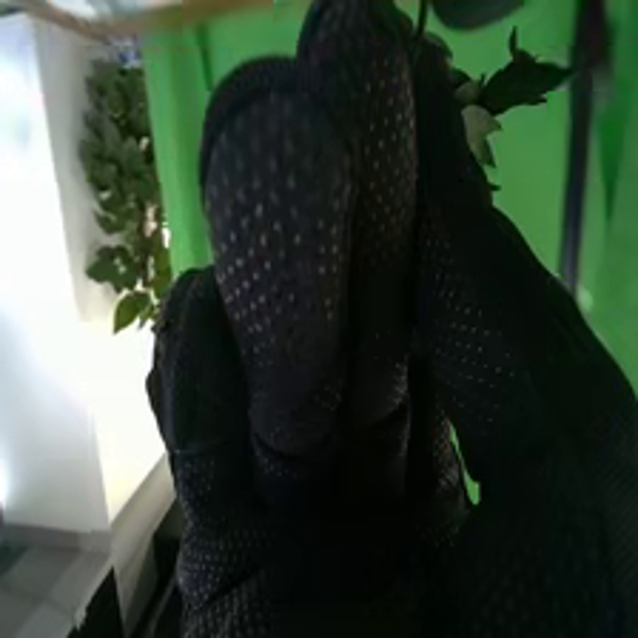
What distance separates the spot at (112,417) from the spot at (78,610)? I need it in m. 0.88 metres
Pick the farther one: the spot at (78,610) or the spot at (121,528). The spot at (121,528)
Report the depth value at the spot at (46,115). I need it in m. 2.36 metres
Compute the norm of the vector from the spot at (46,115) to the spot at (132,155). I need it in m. 0.55 metres
